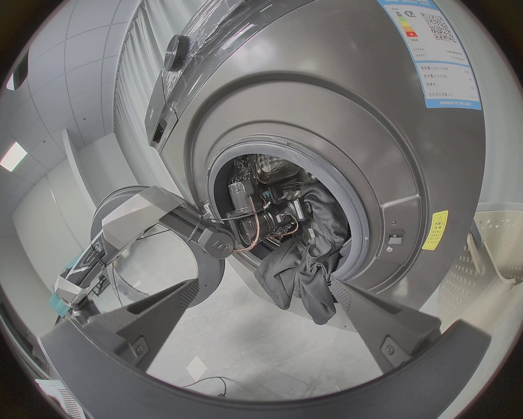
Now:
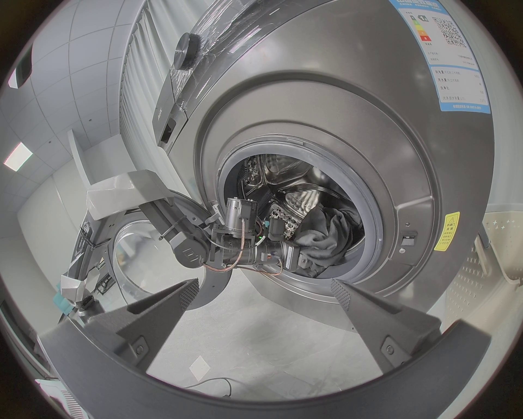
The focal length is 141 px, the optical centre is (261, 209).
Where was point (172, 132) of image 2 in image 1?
[163, 132]
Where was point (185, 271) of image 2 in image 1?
[181, 270]
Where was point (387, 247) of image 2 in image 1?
[374, 245]
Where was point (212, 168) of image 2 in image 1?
[202, 168]
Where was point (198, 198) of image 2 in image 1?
[190, 198]
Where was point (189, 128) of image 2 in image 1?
[180, 128]
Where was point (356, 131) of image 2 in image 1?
[339, 130]
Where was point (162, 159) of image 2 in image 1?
[155, 158]
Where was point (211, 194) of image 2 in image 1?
[202, 194]
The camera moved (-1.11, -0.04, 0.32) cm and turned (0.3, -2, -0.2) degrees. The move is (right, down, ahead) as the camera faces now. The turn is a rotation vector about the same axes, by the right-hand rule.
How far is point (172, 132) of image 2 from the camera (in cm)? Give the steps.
Same point in image 1: (163, 132)
Lens distortion: too large to triangulate
Estimated depth ≈ 26.7 cm
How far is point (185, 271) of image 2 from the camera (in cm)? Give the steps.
Same point in image 1: (181, 270)
Lens distortion: too large to triangulate
Estimated depth ≈ 38.8 cm
